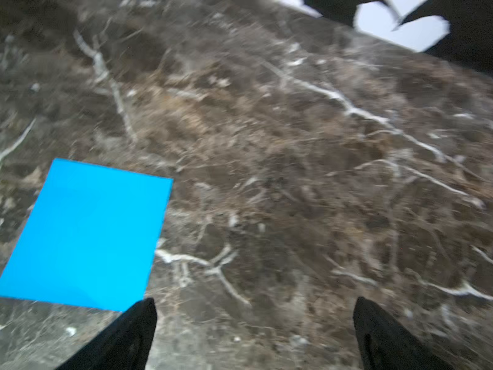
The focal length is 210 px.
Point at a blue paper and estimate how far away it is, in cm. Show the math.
Pixel: (83, 256)
Edges: (25, 226), (154, 250)
Size in the image = √((154 - 25)² + (250 - 226)²) = 131 px
Real size ≈ 11.9 cm
Depth = focal length · real size / size in the image = 210 · 11.9 / 131 = 19.1 cm
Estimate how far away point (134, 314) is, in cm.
8.1
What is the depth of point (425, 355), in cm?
6.2
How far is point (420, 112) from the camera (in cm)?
30.2
